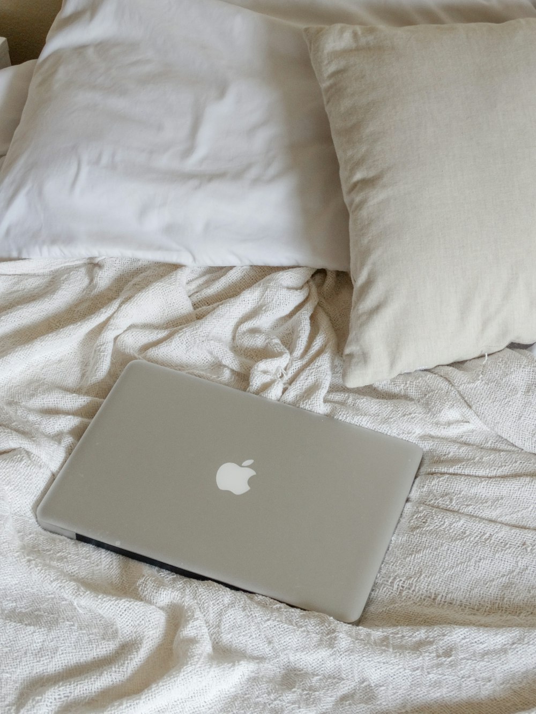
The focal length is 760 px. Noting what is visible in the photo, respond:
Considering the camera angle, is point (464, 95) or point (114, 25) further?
point (114, 25)

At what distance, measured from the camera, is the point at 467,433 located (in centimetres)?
102

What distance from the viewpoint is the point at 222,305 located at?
1117 millimetres

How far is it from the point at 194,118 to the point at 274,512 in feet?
2.04

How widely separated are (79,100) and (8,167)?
0.49 ft

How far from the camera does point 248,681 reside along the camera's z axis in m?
0.78

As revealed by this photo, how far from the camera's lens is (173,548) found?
870 millimetres

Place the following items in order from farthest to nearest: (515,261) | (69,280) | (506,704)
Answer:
(69,280) > (515,261) > (506,704)

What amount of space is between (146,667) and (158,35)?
0.95 m

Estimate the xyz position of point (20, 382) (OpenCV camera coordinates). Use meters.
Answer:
(-0.34, 0.04, 1.05)

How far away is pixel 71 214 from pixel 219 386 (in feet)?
1.18

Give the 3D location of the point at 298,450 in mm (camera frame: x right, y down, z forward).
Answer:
(39, 117, 957)

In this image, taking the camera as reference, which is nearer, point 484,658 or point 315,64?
point 484,658

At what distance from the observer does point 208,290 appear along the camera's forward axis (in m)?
1.17

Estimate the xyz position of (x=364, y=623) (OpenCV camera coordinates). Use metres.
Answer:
(0.11, 0.30, 0.85)

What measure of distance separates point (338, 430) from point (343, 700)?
333mm

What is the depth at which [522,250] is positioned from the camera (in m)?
0.97

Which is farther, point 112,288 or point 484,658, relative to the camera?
point 112,288

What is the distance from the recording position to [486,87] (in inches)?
39.5

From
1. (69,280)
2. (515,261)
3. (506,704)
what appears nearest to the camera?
(506,704)

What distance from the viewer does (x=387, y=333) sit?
976 mm

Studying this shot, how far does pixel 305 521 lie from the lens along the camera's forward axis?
0.89 metres

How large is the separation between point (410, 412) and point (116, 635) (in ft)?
1.51
